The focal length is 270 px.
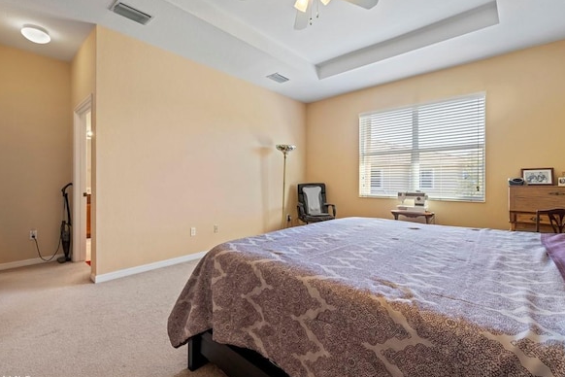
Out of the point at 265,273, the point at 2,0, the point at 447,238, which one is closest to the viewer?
the point at 265,273

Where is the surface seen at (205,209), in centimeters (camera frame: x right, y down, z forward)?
(-108, 29, 371)

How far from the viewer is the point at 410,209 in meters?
3.82

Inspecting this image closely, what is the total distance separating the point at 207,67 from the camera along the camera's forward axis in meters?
3.67

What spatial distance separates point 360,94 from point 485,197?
2404 mm

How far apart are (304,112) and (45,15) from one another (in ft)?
13.0

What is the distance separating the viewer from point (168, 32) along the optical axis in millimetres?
2836

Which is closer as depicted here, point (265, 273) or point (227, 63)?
point (265, 273)

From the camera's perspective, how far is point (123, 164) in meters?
2.90

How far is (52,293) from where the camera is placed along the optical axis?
2.47 meters

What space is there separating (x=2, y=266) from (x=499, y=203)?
240 inches

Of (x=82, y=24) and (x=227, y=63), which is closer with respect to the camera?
(x=82, y=24)

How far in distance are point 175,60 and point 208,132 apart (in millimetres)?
966

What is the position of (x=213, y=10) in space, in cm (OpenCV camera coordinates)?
(-70, -180, 267)

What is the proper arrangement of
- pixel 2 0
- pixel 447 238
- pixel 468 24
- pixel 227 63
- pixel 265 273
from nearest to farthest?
pixel 265 273 → pixel 447 238 → pixel 2 0 → pixel 468 24 → pixel 227 63

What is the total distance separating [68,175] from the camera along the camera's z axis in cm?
362

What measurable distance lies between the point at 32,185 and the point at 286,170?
3652 mm

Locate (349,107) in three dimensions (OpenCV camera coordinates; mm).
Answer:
(1181, -1431, 4751)

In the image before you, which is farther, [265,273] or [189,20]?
[189,20]

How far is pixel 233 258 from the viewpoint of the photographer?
4.56ft

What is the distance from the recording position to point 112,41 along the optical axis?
2798 mm

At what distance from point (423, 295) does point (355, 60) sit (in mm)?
3514

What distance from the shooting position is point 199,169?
11.9ft
